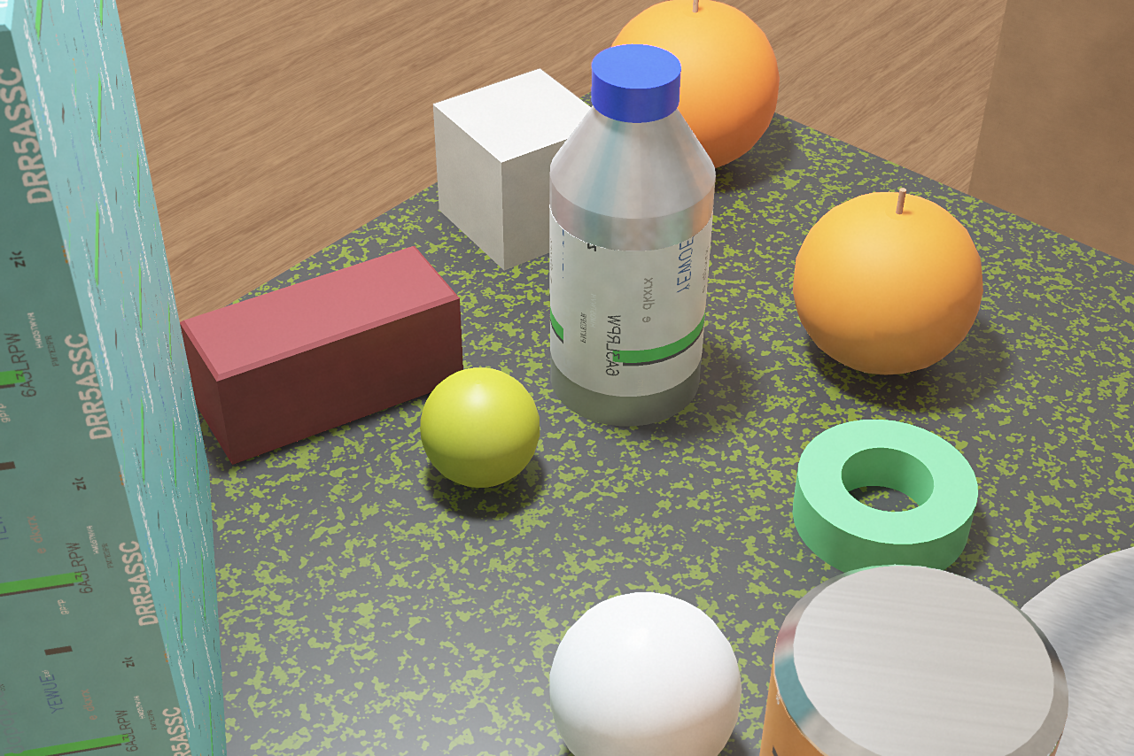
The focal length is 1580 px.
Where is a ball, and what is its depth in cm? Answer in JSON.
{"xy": [479, 428], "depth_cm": 54.2}
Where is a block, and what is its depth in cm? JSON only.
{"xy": [503, 162], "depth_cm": 63.5}
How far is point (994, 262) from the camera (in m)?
0.68
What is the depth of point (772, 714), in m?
0.36
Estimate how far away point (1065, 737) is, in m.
0.48
